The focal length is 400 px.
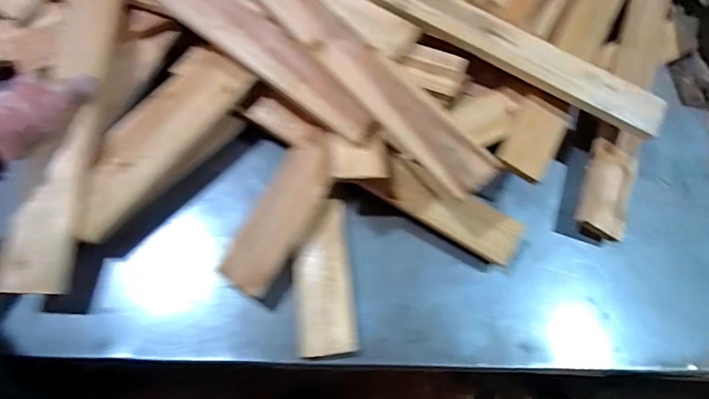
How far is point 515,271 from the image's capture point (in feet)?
1.670

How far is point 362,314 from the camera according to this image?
47.3 cm

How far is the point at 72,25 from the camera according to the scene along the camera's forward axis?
0.552 meters

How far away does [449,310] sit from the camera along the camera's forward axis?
48.6cm

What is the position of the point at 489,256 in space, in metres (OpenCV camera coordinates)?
(0.165, 0.069, 0.491)

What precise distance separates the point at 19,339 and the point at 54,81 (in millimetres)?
295

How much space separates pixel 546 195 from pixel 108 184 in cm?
55.7

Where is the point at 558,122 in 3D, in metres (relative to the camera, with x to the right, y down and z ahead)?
(0.272, -0.103, 0.536)

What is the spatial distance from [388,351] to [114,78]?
0.511 meters

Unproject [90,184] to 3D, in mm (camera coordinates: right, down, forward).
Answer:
(-303, -17, 458)

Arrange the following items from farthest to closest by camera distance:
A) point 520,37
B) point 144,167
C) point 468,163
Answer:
1. point 520,37
2. point 144,167
3. point 468,163

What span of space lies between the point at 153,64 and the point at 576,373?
0.674m

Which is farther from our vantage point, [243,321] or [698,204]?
[698,204]

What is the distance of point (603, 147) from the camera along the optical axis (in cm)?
54.1

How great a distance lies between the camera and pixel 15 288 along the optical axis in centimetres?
40.7

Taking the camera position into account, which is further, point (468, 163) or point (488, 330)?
point (488, 330)

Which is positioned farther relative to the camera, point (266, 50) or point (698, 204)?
point (698, 204)

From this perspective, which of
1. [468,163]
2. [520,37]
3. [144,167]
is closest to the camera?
[468,163]

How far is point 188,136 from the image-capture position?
0.496m

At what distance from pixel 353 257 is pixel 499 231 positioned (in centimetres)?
18.1

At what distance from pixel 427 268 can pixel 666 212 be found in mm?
344

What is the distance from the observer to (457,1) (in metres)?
0.543

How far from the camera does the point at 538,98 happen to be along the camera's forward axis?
539mm
